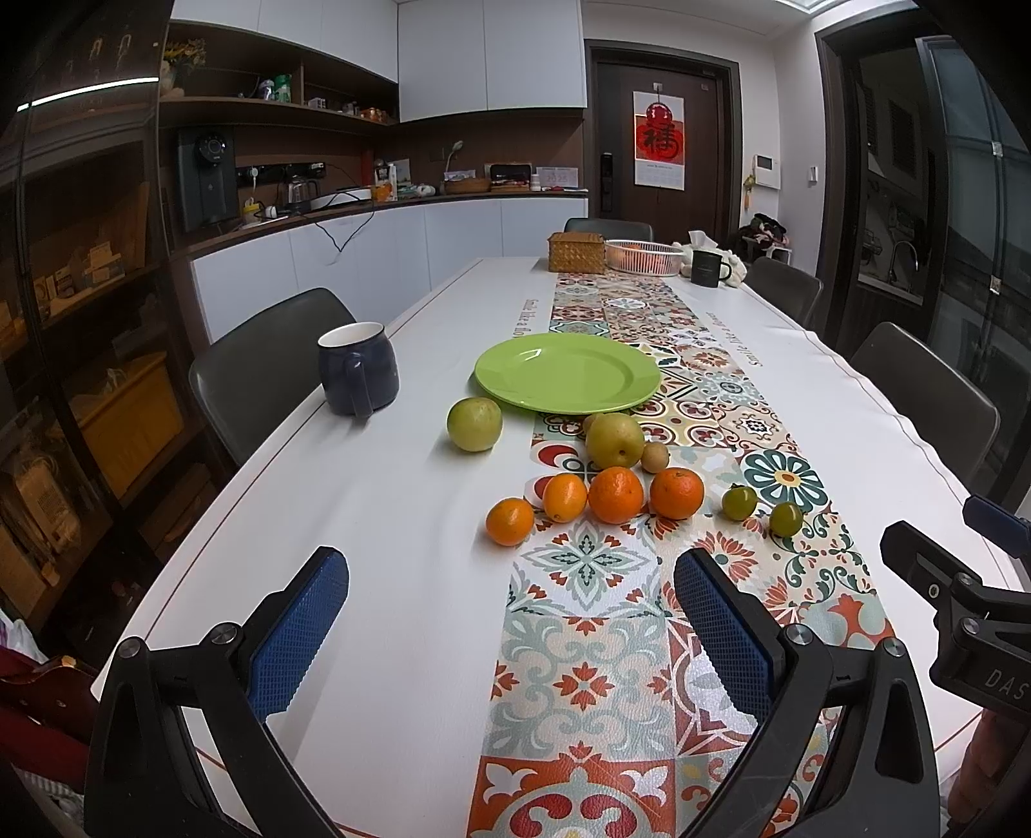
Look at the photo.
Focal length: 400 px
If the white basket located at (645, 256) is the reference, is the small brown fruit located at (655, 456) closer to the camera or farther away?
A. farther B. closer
B. closer
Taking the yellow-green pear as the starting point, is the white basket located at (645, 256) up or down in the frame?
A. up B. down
A. up
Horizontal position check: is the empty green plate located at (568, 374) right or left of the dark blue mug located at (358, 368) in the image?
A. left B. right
B. right
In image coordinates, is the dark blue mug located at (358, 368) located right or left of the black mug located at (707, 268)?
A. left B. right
A. left
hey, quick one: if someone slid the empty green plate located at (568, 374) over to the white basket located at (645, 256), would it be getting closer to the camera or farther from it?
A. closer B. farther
B. farther
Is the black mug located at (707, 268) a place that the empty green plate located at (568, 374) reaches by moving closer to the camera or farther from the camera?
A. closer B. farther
B. farther
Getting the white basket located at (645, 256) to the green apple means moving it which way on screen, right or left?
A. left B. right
A. left
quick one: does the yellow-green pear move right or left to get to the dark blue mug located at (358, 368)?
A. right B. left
B. left
